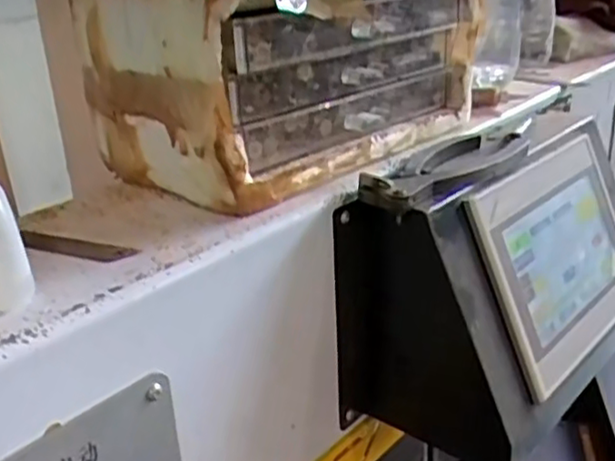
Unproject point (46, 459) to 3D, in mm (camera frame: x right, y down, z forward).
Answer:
(-122, 107, 324)

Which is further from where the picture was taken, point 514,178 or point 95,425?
point 514,178

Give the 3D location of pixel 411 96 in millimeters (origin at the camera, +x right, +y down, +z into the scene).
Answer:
(82, -105, 551)

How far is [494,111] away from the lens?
2.064ft

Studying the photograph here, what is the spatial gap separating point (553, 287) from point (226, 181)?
0.265 meters

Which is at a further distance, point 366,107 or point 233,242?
point 366,107

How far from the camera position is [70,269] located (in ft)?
1.207

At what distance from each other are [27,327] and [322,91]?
0.255 m

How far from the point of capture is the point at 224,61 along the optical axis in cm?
41.2

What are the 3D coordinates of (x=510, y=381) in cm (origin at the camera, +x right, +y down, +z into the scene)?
(13.5, 10.0, 46.8)

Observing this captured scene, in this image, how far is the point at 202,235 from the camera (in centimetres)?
39.8

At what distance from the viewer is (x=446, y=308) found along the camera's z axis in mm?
486

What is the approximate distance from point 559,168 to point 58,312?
16.23 inches

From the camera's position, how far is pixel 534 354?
482 millimetres

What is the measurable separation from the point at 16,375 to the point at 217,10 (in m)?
0.213

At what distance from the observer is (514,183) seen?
51.3 cm

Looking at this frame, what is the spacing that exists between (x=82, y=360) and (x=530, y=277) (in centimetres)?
32.0

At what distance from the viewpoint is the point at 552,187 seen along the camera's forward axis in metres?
0.550

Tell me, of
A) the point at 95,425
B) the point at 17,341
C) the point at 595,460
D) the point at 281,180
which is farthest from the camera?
the point at 595,460

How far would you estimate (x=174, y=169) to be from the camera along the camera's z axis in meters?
0.449

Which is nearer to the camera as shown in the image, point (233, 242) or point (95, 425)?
point (95, 425)

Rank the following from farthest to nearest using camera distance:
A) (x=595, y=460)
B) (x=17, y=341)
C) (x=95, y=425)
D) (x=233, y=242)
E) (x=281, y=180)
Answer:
1. (x=595, y=460)
2. (x=281, y=180)
3. (x=233, y=242)
4. (x=95, y=425)
5. (x=17, y=341)

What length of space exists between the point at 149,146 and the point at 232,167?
0.267 ft
